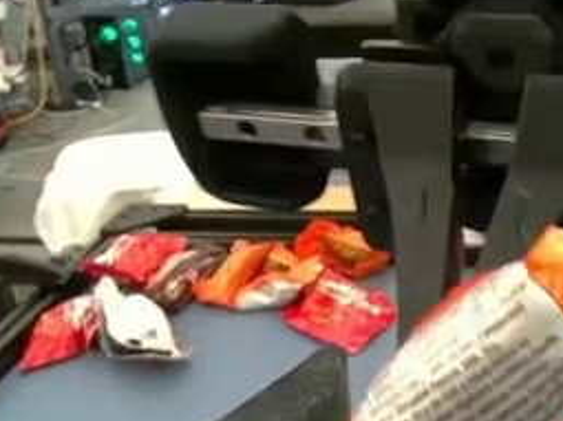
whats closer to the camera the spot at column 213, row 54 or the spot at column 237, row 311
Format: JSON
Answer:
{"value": "spot at column 213, row 54"}
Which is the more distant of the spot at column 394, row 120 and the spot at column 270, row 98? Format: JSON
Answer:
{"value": "spot at column 270, row 98"}
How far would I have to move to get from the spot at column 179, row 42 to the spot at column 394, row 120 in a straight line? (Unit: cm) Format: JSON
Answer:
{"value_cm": 6.3}
